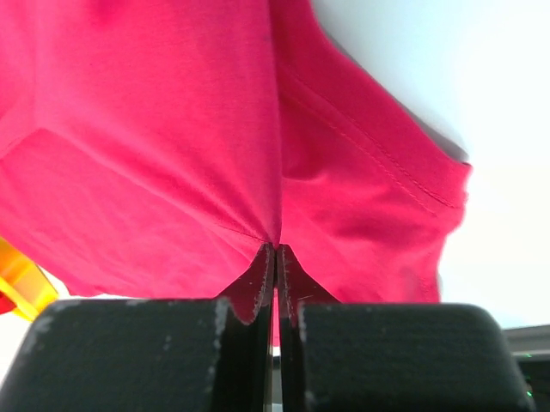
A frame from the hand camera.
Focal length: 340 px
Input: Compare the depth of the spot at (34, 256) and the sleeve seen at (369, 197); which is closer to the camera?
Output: the sleeve seen at (369, 197)
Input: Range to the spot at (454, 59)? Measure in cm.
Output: 11.4 cm
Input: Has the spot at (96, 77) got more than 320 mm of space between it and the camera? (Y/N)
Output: N
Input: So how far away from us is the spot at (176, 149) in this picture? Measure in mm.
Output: 181 mm
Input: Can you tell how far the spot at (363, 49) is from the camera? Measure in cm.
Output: 12.3 cm
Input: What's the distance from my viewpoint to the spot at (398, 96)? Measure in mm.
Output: 130 mm
